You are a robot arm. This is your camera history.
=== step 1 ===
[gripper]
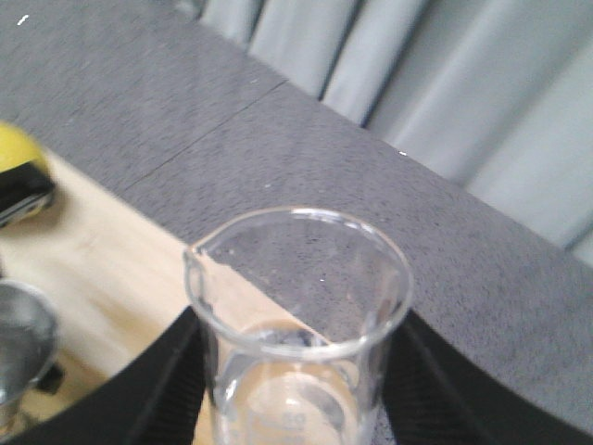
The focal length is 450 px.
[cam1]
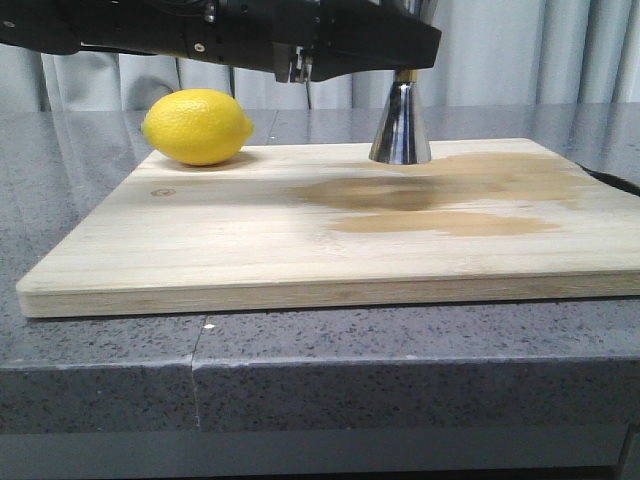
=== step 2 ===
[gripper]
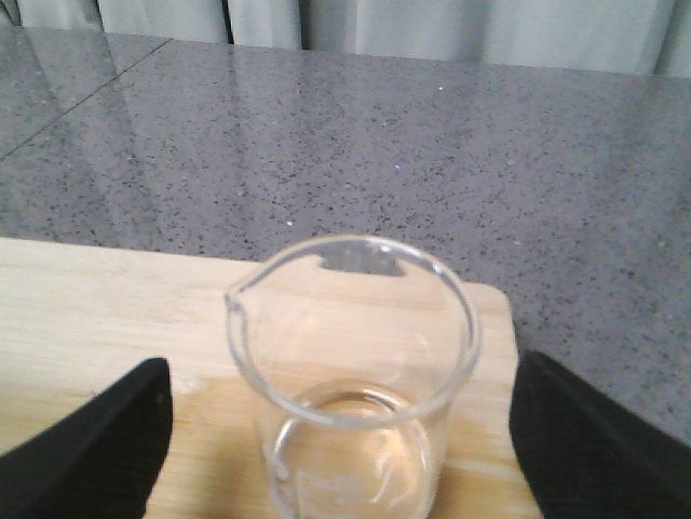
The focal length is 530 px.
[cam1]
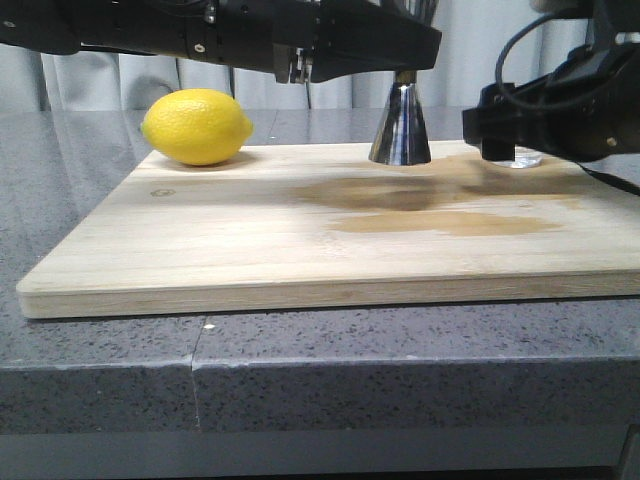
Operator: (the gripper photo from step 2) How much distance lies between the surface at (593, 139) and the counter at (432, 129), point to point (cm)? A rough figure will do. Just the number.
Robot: 10
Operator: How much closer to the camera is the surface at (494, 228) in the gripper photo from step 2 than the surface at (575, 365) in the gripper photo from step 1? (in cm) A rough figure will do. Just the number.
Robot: 18
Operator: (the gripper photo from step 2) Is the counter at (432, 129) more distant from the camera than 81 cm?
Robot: No
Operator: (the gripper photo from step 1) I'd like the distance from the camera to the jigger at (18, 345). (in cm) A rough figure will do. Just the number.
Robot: 14
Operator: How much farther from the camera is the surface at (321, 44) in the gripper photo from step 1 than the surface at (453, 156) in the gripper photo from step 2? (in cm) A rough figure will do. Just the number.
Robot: 24
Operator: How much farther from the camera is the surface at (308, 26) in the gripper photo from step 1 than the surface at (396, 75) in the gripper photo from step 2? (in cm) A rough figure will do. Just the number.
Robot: 13
